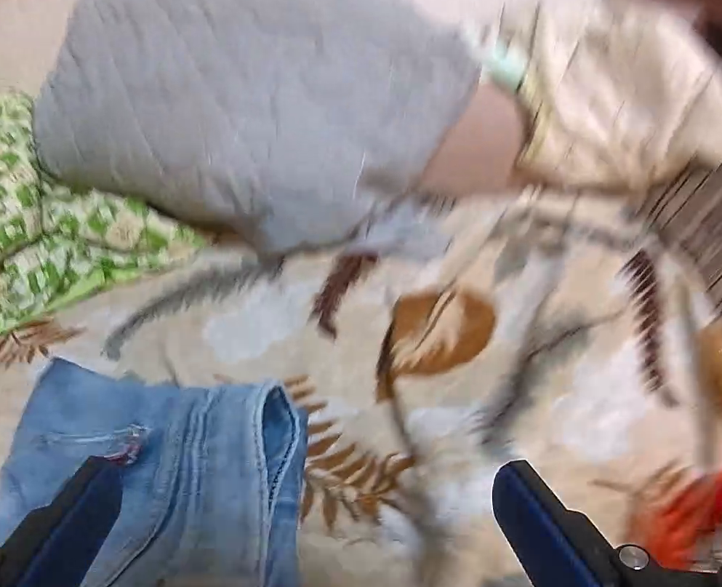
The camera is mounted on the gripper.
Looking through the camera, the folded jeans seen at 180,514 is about 0.20 meters away.
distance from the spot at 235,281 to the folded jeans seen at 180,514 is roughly 0.30 meters
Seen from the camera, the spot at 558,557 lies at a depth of 0.07 meters.
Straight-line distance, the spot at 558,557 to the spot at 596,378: 0.32 meters.
